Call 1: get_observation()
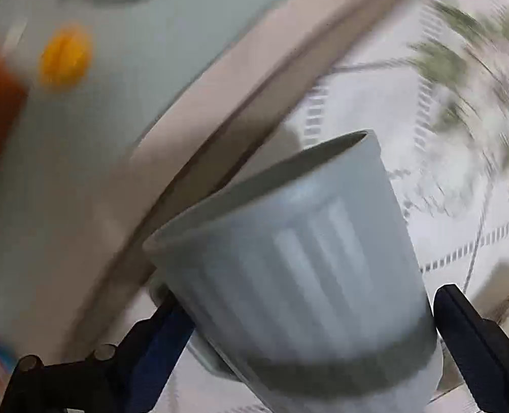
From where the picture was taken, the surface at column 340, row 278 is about 74 mm away.
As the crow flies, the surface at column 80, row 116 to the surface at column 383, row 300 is 184 mm.
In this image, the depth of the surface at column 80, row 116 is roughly 163 mm.
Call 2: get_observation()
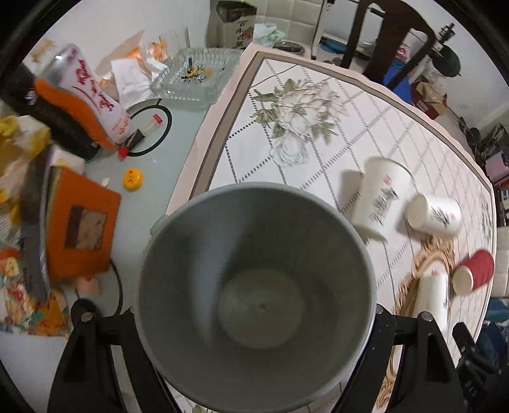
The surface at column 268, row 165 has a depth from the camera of 260 mm.
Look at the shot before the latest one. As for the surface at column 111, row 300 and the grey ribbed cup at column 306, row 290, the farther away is the surface at column 111, row 300.
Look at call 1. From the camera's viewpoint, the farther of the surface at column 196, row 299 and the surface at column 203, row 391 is the surface at column 203, row 391.
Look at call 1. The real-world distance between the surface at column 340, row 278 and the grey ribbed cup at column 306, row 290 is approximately 9 mm.
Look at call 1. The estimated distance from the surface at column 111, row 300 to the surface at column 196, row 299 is 119 mm.
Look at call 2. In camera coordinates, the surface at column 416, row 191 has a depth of 266 mm.
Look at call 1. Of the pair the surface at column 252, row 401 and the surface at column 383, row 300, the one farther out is the surface at column 252, row 401.
